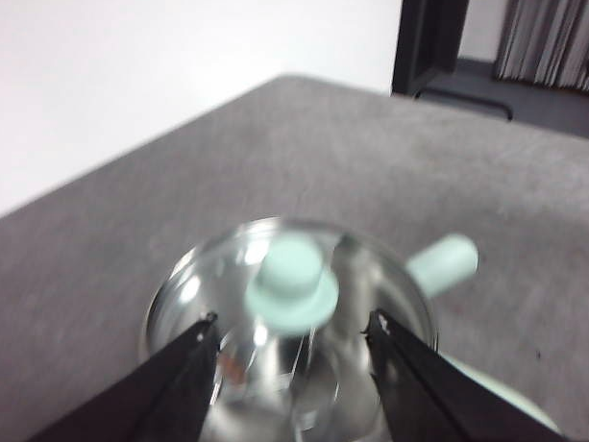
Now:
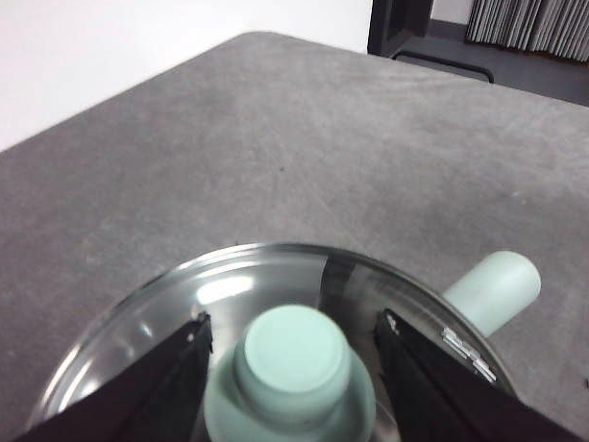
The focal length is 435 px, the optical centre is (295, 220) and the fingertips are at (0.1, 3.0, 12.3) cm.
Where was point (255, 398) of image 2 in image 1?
[272, 283]
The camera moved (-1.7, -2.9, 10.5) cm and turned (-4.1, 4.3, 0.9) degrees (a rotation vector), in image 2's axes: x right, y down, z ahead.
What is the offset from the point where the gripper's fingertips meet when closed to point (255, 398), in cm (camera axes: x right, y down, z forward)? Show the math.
In image 1: (272, 283)
Lens distortion: small
Without the rotation = (272, 283) rotated by (4.1, -4.3, -0.9) degrees = (240, 252)
Disparity in y = 252 - 398 = -146 px
Pixels from centre = 252 - 220 = 32 px
Depth = (focal length · move down - pixels from centre · move ahead) / disparity = (435 · (-2.9) - 32 · 10.5) / (-146) = (-1261.5 - 336) / (-146) = -1597.5 / (-146) = 10.9 cm
Right of the camera = (x - centre x) · depth / focal length = (255 - 295) · 10.9 / 435 = -1.0 cm
Down from the camera = (y - centre y) · depth / focal length = (398 - 220) · 10.9 / 435 = 4.5 cm
Offset = (right, down, depth) - fingertips = (-1.0, 4.5, 10.9) - (0.1, 3.0, 12.3) = (-1.1, 1.5, -1.4) cm
If I closed now, would that point be between the fingertips? yes
